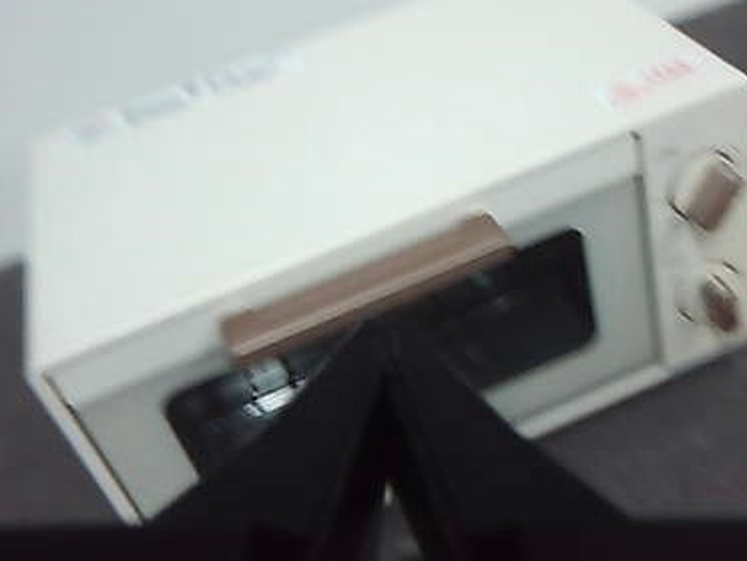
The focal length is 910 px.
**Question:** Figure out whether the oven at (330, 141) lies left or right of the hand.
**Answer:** left

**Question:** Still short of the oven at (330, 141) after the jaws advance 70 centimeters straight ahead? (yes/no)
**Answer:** No.

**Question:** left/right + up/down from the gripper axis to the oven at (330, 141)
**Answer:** Left by 2.9 centimeters; down by 8.6 centimeters.

